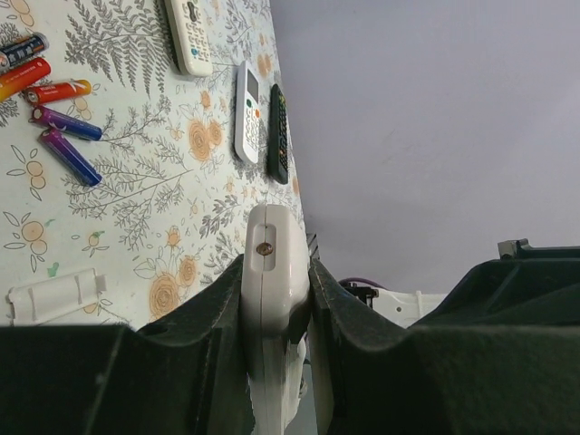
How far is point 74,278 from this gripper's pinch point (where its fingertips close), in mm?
149

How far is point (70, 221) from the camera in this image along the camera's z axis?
8.84 inches

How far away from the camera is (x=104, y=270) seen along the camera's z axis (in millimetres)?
247

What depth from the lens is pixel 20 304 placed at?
18.9 cm

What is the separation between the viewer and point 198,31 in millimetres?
354

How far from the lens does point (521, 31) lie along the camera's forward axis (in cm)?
61.4

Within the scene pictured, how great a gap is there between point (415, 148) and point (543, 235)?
306mm

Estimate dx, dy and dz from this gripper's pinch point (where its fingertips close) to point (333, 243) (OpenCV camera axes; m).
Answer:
(0.120, 0.034, 0.678)

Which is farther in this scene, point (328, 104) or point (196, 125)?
point (328, 104)

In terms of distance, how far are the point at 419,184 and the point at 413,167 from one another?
0.125 ft

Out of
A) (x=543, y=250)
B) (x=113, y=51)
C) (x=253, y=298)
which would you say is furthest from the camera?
(x=113, y=51)

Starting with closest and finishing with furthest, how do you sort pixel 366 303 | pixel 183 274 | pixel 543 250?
pixel 543 250, pixel 183 274, pixel 366 303

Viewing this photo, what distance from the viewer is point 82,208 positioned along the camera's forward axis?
23.5 cm

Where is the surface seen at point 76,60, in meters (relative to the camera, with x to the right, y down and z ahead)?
(-0.141, -0.109, 0.239)

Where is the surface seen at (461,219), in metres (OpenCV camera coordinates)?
(0.371, -0.002, 0.734)

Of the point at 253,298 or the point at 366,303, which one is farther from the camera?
the point at 366,303

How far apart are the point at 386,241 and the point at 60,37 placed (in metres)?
0.70

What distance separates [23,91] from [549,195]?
813mm

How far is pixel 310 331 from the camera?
11.1 centimetres

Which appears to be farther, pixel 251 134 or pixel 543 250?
pixel 251 134

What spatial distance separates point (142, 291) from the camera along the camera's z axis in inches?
11.06

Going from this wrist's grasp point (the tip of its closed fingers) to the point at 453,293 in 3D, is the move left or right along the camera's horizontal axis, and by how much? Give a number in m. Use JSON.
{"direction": "right", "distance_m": 0.098}

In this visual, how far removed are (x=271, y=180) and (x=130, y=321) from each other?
373 millimetres

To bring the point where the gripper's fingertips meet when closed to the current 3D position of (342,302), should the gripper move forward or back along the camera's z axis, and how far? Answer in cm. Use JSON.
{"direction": "back", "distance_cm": 5.5}

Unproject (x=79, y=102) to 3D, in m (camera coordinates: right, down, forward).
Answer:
(-0.138, -0.080, 0.239)

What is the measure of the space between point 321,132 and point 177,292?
53.6cm

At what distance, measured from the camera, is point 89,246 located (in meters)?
0.24
